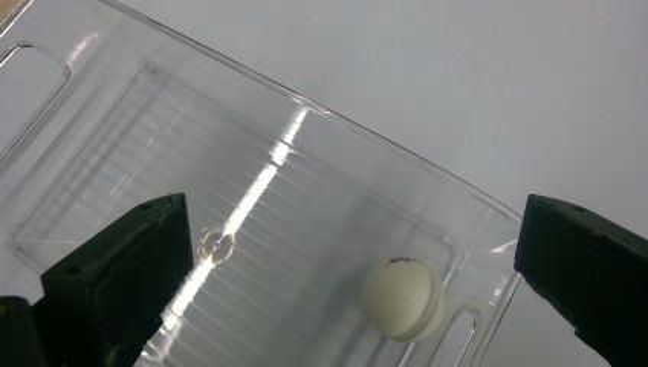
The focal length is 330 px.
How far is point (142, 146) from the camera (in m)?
0.22
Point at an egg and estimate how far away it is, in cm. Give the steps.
Pixel: (404, 294)
Opposite edges: (368, 318), (440, 282)
Size in pixels = √((440 - 368)² + (318 - 282)²) = 80 px
Actual size ≈ 3.7 cm
Depth = focal length × actual size / size in pixels = 330 × 3.7 / 80 = 15.3 cm
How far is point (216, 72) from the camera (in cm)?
23.0
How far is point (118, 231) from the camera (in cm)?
6.6
